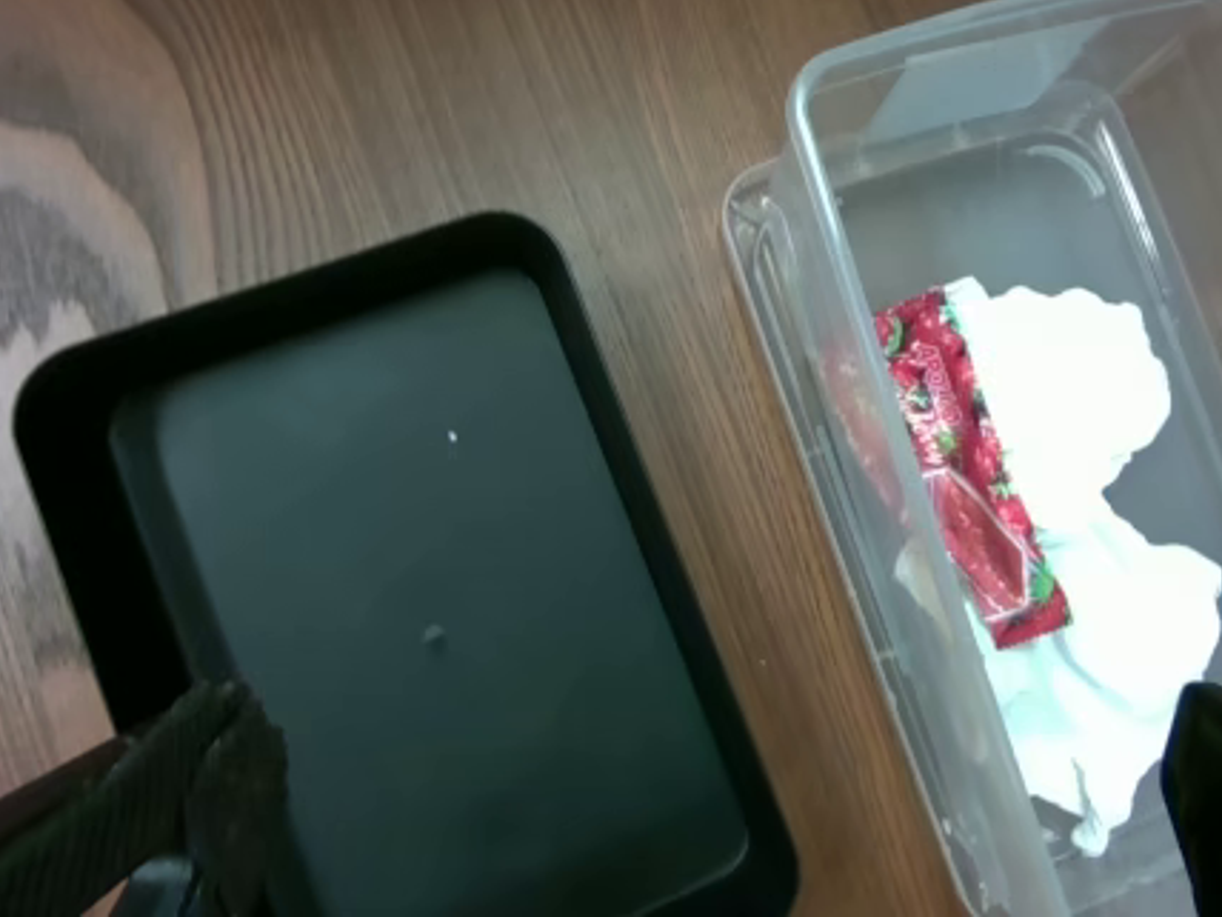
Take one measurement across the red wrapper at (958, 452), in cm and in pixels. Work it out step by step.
Actual size ≈ 13.6 cm
Edges: (900, 303), (1032, 638)
Size in the image = √((1032 - 900)² + (638 - 303)²) = 360 px
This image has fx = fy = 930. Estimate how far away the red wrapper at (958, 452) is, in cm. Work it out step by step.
Distance from the camera = focal length · actual size / size in the image = 930 · 13.6 / 360 = 35.1 cm
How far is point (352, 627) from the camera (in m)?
0.342
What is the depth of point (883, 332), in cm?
36.9
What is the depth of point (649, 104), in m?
0.388
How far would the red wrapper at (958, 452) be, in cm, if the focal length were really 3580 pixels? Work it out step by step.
Distance from the camera = focal length · actual size / size in the image = 3580 · 13.6 / 360 = 135.2 cm
